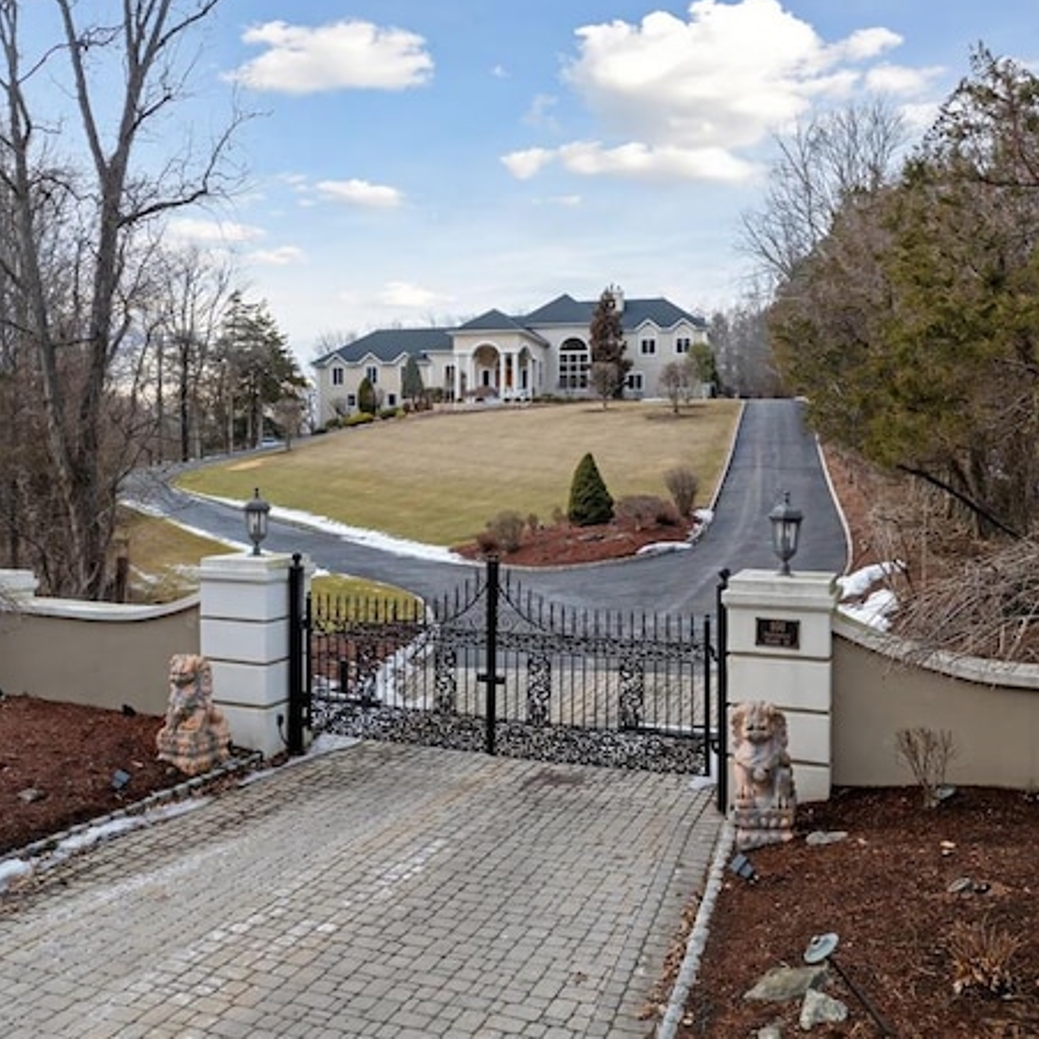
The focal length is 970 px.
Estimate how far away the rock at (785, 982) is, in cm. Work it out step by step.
Edges: (747, 990), (823, 980)
Actual size ≈ 34.7 cm
Size in pixels = √((823 − 747)² + (990 − 980)²) = 77 px
Depth = focal length × actual size / size in pixels = 970 × 34.7 / 77 = 437.1 cm
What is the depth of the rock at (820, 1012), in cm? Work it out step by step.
Edges: (799, 1011), (848, 1010)
Actual size ≈ 20.1 cm
Size in pixels = √((848 − 799)² + (1011 − 1010)²) = 49 px
Depth = focal length × actual size / size in pixels = 970 × 20.1 / 49 = 397.9 cm
